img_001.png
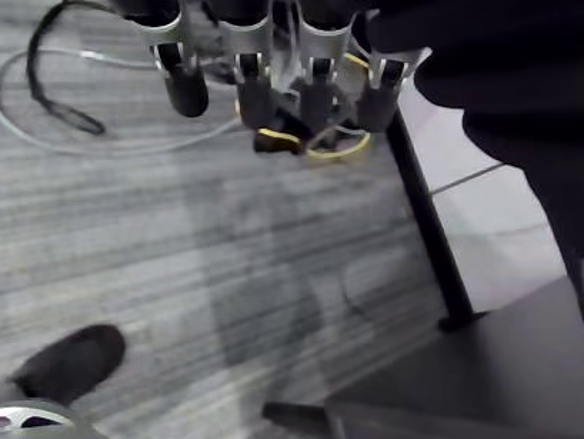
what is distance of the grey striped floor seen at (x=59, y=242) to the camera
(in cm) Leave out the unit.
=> 61.3
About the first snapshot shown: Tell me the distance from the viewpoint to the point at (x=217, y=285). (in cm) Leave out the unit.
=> 69.4
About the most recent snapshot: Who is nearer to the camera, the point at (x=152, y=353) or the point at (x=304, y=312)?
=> point at (x=152, y=353)
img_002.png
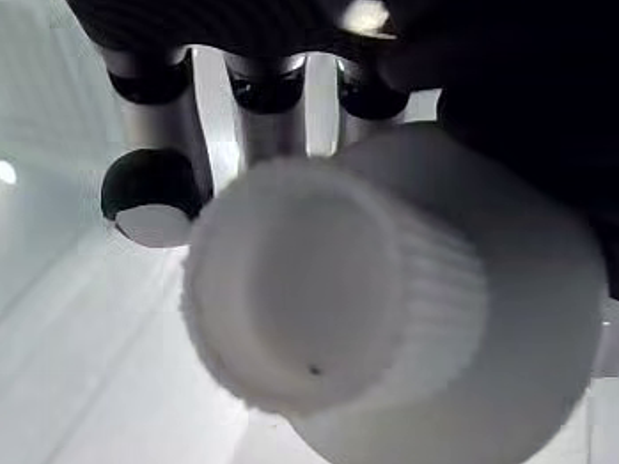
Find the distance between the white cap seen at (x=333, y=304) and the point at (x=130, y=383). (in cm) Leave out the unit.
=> 103.3
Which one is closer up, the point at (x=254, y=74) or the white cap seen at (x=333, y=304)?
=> white cap seen at (x=333, y=304)
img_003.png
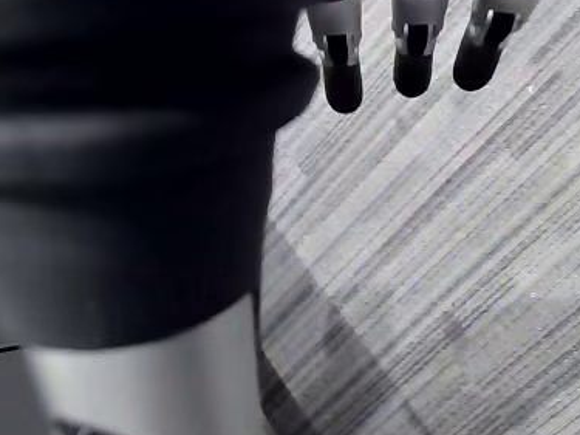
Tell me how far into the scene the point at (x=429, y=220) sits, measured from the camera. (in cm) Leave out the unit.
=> 65.3
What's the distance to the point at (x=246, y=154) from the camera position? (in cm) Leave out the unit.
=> 6.7
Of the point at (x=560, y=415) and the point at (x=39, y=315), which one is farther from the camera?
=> point at (x=560, y=415)
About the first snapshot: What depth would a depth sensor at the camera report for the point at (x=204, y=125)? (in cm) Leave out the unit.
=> 75.6
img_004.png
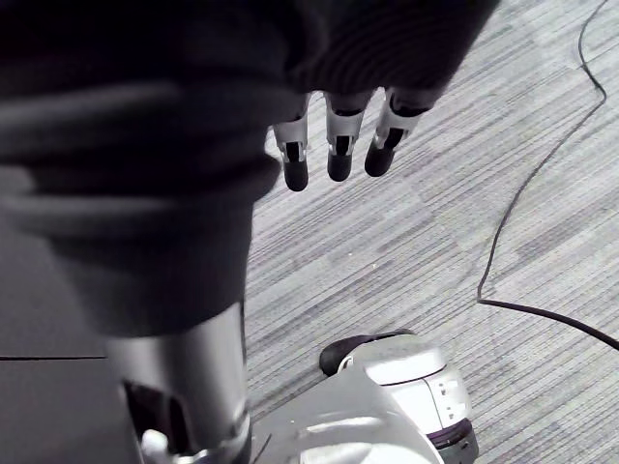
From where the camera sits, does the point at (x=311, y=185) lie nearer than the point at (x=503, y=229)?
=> No.
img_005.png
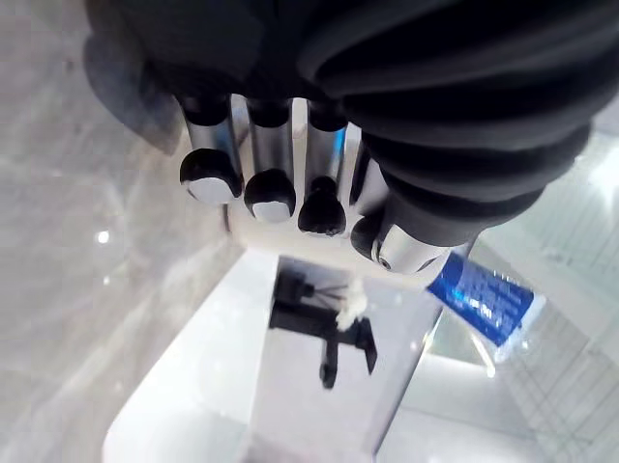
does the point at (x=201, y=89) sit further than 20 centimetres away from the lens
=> No.
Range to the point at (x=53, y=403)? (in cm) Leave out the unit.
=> 10.1
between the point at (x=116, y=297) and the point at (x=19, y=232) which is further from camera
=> point at (x=116, y=297)
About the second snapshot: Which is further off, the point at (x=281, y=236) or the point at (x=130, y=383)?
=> point at (x=130, y=383)
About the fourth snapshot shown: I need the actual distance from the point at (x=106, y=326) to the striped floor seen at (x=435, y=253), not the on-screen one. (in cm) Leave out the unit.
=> 67.4
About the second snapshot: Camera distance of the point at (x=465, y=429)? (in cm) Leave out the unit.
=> 7.2
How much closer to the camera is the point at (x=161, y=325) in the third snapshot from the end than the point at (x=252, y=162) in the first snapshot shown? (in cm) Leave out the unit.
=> 70.7
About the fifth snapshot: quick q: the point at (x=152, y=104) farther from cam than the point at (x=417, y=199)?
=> Yes.
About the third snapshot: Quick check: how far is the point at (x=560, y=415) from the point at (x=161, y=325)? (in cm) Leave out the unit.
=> 64.5
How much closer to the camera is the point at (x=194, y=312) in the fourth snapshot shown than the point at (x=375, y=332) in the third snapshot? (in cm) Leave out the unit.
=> 61.9
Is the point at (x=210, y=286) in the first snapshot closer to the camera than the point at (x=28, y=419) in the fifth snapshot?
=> No.
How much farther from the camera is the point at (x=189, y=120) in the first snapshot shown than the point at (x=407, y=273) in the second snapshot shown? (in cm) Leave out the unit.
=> 68.5
